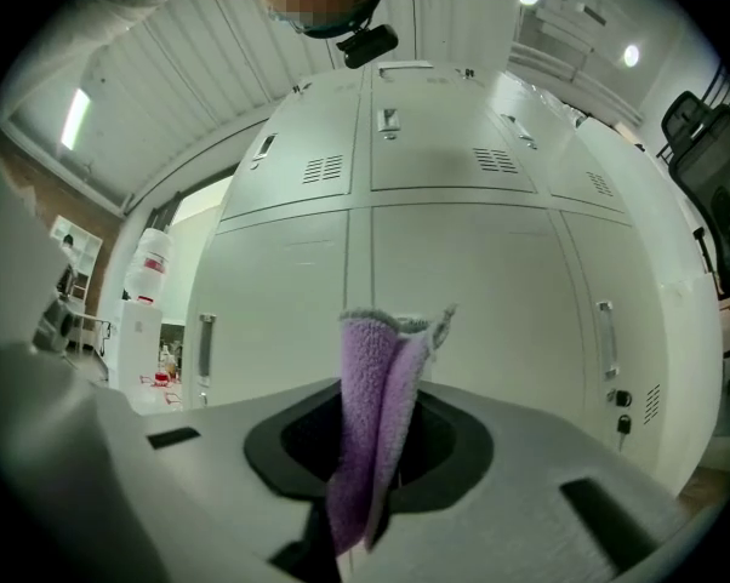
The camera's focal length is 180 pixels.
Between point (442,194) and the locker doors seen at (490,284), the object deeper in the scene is point (442,194).
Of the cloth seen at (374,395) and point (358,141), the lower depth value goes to the cloth seen at (374,395).
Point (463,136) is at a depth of 25 centimetres.
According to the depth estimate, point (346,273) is 21 centimetres from the camera.
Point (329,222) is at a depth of 24 centimetres.
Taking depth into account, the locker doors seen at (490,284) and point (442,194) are 14 centimetres apart.
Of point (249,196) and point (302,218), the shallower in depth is point (302,218).
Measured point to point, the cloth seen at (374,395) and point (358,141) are 38 centimetres apart.
